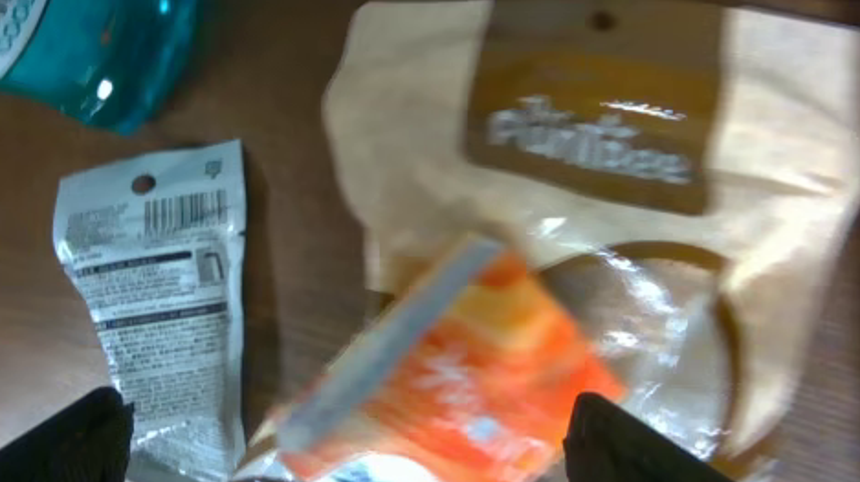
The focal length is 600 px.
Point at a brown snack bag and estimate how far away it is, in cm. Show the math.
Position in the image: (626, 131)
Edges: (334, 77), (832, 264)
Apparent size = sqrt((832 - 334)**2 + (264 - 77)**2) = 532 px
True size ~ 15.4 cm
Depth = focal length * true size / apparent size = 600 * 15.4 / 532 = 17.4 cm
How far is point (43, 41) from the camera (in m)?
0.190
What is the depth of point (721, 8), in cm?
17.3
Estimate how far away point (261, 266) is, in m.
0.235
